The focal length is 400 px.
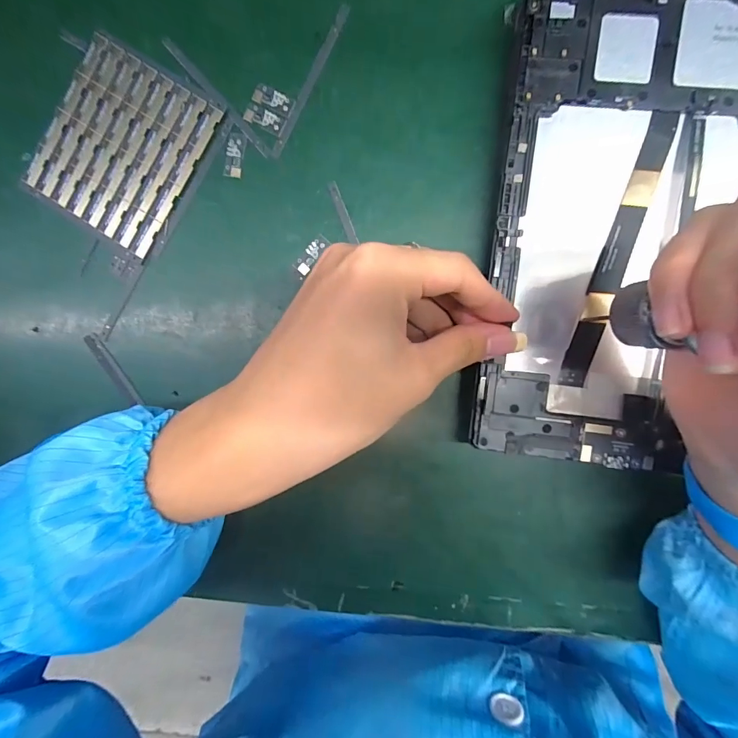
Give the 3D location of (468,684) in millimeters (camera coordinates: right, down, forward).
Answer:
(64, 205, 260)

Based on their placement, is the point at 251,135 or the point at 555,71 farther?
the point at 251,135

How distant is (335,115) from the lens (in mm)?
243

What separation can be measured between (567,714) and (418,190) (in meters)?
0.34

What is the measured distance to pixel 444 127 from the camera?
0.24 m

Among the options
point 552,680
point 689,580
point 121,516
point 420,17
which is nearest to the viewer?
point 121,516

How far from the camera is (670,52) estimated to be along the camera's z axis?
0.667 feet

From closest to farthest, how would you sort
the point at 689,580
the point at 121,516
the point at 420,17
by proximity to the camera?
the point at 121,516, the point at 689,580, the point at 420,17

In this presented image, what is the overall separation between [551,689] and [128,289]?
38.6 centimetres

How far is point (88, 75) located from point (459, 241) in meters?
0.25

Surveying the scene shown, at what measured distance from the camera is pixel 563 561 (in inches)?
9.78

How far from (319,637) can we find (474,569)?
203mm

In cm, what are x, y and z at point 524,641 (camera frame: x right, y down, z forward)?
(13.7, 24.0, 35.3)

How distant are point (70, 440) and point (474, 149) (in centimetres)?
25.7

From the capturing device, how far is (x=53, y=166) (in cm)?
25.3

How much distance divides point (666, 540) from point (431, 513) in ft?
0.41

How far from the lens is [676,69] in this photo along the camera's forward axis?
0.663 feet

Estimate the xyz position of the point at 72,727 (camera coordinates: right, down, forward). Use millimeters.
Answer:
(-162, 196, 219)

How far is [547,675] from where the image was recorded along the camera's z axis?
11.21 inches

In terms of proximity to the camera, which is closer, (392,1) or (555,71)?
(555,71)

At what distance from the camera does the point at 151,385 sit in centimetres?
25.7

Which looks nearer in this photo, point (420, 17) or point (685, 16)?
point (685, 16)

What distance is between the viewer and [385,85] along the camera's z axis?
0.24m
